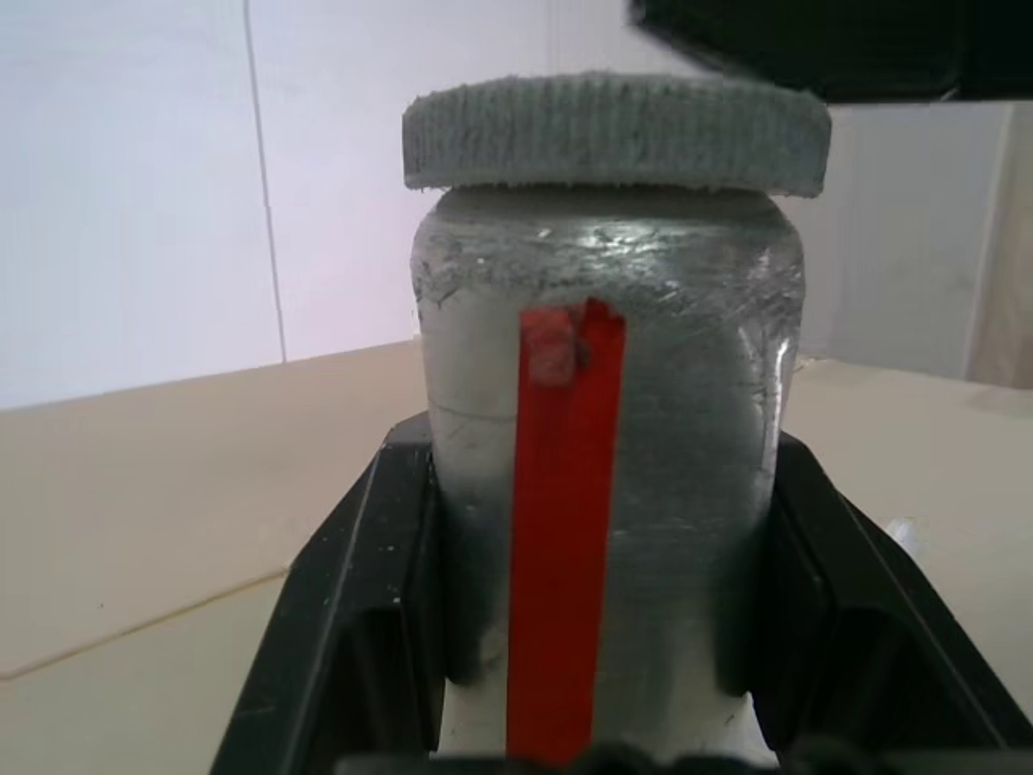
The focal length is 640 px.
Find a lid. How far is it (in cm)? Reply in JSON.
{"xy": [615, 133], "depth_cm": 5.6}
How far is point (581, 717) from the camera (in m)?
0.067
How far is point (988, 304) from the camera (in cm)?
91.8
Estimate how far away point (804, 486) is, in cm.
7.1
